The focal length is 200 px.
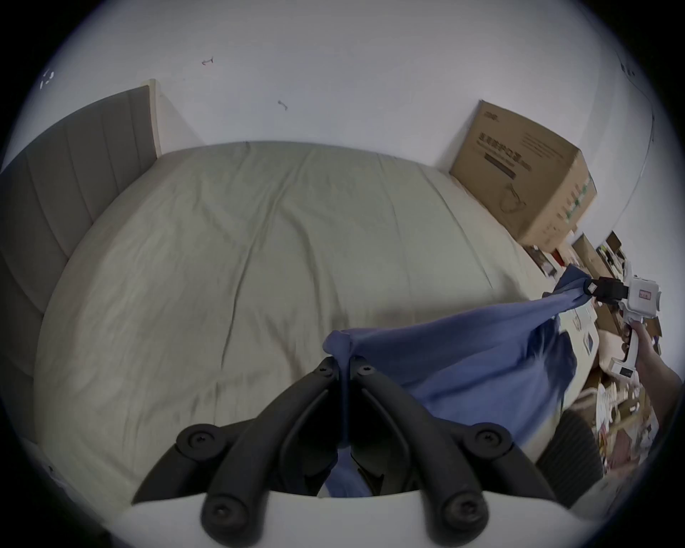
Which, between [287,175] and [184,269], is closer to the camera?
[184,269]

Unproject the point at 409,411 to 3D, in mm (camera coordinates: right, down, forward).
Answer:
(23, 47, 57)

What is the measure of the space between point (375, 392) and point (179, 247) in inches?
14.78

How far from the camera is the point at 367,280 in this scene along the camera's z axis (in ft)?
1.037

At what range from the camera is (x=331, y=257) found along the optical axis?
33.2 cm

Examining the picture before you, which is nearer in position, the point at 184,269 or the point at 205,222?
the point at 184,269

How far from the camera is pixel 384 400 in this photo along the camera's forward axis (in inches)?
2.55

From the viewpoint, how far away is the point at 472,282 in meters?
0.372

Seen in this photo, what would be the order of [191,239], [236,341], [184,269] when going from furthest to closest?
[191,239] > [184,269] > [236,341]

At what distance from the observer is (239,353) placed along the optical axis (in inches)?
8.12

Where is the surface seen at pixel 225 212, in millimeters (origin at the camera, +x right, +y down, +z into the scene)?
(-238, -128, 358)

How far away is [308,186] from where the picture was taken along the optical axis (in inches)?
18.72

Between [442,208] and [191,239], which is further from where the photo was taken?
[442,208]

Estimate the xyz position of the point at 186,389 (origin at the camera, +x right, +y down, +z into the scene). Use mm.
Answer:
(-177, 130, 161)

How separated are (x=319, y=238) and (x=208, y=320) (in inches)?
8.90

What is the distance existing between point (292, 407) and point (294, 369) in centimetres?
16.5

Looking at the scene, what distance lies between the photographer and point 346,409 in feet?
0.276

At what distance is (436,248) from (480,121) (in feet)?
3.017

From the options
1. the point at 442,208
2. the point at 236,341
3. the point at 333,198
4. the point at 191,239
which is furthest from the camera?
the point at 442,208

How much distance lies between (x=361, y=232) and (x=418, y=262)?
125 millimetres

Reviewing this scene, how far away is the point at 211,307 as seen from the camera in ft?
0.762

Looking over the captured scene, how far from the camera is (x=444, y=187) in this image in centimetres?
73.5

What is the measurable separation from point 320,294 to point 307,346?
78mm
